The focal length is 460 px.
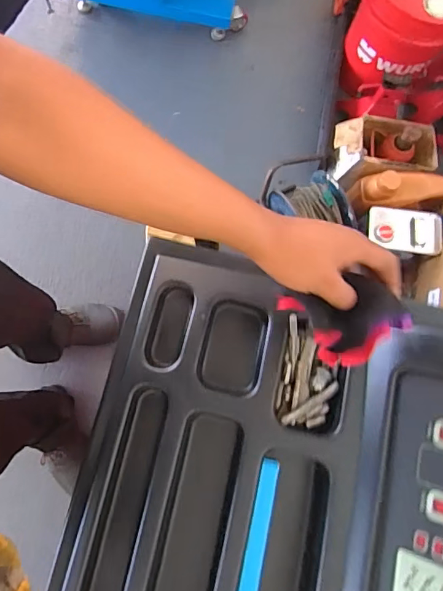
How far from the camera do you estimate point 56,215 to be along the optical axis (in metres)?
1.324

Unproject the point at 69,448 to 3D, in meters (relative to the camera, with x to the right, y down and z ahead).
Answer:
(-0.386, 0.375, 1.200)

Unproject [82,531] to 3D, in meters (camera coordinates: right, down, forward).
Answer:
(-0.161, 0.264, 0.561)

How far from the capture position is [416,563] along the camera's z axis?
0.490 meters

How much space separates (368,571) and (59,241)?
1.103m

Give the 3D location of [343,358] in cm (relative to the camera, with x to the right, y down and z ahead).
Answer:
(10.8, 5.4, 43.6)

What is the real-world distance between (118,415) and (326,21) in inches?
57.39

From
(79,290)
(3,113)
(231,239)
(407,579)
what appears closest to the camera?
(3,113)

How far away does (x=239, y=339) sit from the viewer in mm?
637

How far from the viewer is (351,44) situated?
1.271 m

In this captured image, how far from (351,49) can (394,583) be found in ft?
4.204

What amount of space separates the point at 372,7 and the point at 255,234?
1093 millimetres

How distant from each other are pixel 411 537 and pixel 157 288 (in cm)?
36.8

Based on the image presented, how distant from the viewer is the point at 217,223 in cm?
37.6

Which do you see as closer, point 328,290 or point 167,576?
point 328,290

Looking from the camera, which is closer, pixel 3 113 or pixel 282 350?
pixel 3 113

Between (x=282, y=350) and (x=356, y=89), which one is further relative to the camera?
(x=356, y=89)

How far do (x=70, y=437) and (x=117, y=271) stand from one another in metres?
0.454

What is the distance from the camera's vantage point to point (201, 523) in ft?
1.903

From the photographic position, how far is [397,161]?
1.181m

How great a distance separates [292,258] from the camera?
39.7 centimetres

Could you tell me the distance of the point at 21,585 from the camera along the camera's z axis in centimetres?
36.0

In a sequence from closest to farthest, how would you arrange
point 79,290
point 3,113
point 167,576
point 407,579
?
point 3,113 < point 407,579 < point 167,576 < point 79,290
